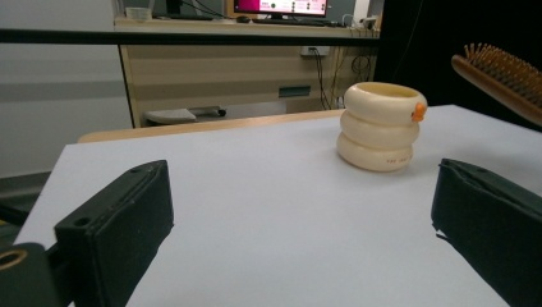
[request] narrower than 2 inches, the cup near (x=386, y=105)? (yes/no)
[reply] No
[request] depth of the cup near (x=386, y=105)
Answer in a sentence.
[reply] From the viewpoint of this photo, the cup near (x=386, y=105) is 12.7 inches away.
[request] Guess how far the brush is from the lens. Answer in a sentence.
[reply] The distance from the camera to the brush is 12.8 inches.
